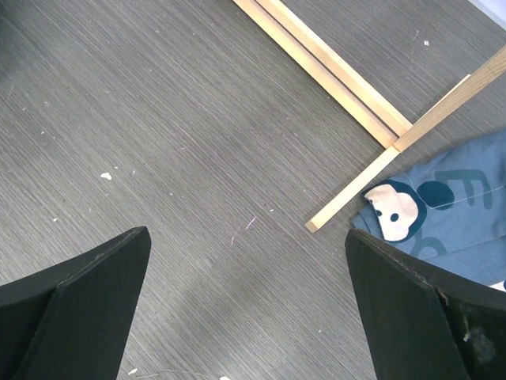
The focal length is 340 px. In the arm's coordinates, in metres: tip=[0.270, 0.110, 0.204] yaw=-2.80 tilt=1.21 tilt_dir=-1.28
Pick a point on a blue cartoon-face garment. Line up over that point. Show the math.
Blue cartoon-face garment: pixel (402, 205)
Where the gripper would land: (223, 278)
Gap right in the image ~ 0.169 m
Gap up in the image ~ 0.066 m
Image right, in the arm's axes = (cos(yaw), sin(yaw)) = (cos(-2.80), sin(-2.80)) = (-0.942, -0.335)
Image up, in the arm's axes = (-sin(yaw), cos(yaw)) = (0.335, -0.942)
Move = gap right * image right + gap up * image up = 0.169 * (-0.942, -0.335) + 0.066 * (0.335, -0.942) = (-0.137, -0.119) m
New position = tip + move = (0.270, 0.110) + (-0.137, -0.119) = (0.133, -0.009) m
Length of the move = sqrt((-0.137)**2 + (-0.119)**2) = 0.181 m
Lined up before the move (within 0.02 m)? 0.181 >= 0.02, so no
